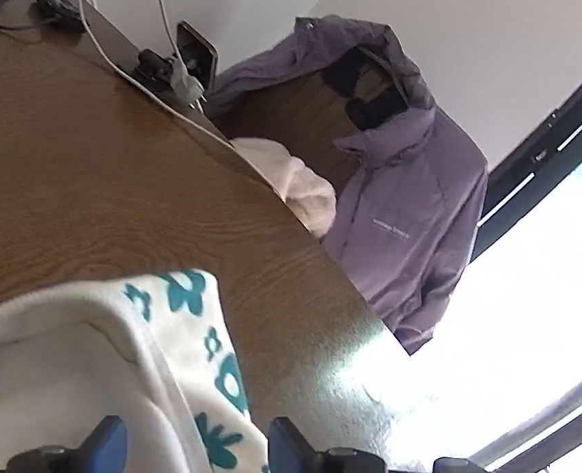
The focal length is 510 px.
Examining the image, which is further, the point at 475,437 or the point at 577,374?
the point at 475,437

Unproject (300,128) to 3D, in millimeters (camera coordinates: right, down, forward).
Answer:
(21, -186, 865)

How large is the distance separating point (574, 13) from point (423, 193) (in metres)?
0.66

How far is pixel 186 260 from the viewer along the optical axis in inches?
12.42

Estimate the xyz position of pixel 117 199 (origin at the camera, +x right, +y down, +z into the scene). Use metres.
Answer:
(-0.108, -0.025, 0.309)

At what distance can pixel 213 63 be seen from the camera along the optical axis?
0.51 meters

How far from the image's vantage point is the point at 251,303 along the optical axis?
33.3 centimetres

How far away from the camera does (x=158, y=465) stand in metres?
0.15

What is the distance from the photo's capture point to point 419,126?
795 mm

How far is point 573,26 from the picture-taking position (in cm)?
96.3

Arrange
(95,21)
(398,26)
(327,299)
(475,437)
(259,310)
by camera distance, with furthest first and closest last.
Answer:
1. (475,437)
2. (398,26)
3. (95,21)
4. (327,299)
5. (259,310)

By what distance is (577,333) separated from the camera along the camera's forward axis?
3.746ft

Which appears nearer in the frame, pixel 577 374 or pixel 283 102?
pixel 283 102

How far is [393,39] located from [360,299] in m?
0.54

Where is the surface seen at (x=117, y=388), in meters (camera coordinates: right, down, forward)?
(-0.057, 0.050, 0.156)

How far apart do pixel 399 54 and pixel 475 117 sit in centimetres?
36.3

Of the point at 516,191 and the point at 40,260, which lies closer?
the point at 40,260

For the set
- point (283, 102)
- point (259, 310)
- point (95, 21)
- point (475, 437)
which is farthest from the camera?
point (475, 437)

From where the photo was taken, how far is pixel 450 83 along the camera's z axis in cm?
109.9

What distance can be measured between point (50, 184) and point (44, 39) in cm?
22.6

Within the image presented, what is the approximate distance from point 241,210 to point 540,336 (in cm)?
106.2

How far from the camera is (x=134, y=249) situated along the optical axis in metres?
0.28

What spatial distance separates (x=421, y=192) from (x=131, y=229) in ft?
1.92
